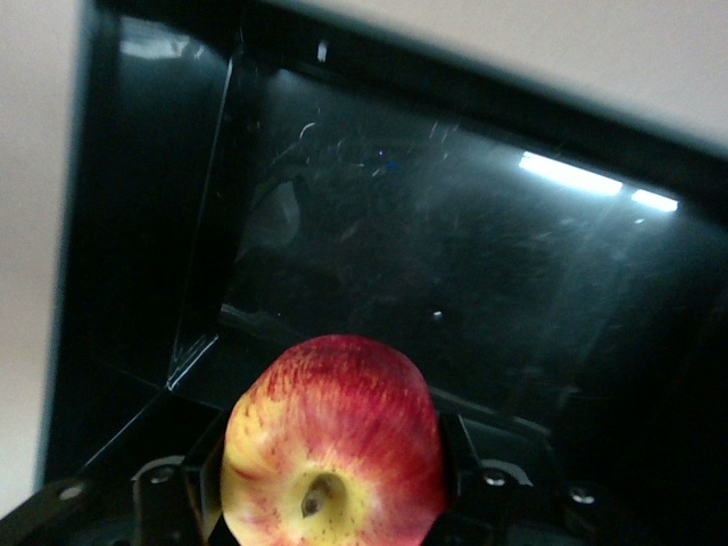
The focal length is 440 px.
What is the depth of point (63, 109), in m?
0.25
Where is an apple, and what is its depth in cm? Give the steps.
Location: (332, 454)
Opposite edges: (225, 440), (439, 440)
Size in pixels = 439 - 225 = 214 px
Physical size ≈ 6.3 cm
Depth = focal length * physical size / size in pixels = 440 * 6.3 / 214 = 13.0 cm
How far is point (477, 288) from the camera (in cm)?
25.6
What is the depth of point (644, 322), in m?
0.25
